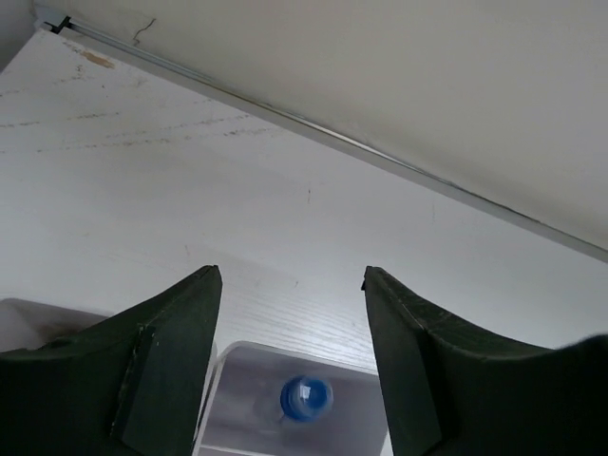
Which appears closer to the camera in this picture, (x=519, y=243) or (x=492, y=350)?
(x=492, y=350)

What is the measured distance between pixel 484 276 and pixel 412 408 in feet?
1.21

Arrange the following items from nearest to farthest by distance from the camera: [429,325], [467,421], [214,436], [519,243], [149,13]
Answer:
[467,421] < [429,325] < [214,436] < [149,13] < [519,243]

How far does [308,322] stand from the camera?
12.93 inches

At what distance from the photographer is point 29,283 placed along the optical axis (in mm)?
272

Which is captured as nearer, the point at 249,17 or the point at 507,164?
the point at 249,17

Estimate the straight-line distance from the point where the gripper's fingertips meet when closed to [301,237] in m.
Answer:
0.21

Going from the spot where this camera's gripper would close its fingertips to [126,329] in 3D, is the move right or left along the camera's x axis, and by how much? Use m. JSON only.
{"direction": "left", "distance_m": 0.035}

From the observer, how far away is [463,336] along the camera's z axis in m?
0.08

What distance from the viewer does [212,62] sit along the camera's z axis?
0.39m

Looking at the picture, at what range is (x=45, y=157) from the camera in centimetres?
30.7

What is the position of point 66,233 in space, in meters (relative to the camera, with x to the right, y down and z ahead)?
(-0.190, 0.000, 0.292)

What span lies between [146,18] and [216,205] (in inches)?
7.85

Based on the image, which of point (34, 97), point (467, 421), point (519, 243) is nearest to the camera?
point (467, 421)

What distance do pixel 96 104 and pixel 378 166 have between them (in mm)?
289

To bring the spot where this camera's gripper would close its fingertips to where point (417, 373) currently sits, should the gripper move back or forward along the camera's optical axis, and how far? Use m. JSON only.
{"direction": "back", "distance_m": 0.069}

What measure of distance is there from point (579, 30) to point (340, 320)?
0.971ft

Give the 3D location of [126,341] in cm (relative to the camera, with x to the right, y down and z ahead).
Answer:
(-3.7, 2.2, 7.6)

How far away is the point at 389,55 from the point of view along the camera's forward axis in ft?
1.09

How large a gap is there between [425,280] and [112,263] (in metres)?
0.29

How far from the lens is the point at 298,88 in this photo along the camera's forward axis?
39.4cm

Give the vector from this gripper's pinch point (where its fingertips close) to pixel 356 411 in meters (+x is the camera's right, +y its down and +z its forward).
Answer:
(0.035, 0.088, 0.067)

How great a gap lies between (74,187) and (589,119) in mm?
460

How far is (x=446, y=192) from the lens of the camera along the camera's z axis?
0.44 m

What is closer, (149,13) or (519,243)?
(149,13)

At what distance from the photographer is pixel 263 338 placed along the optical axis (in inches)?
12.25

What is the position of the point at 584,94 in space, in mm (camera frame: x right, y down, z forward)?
(241, -121, 319)
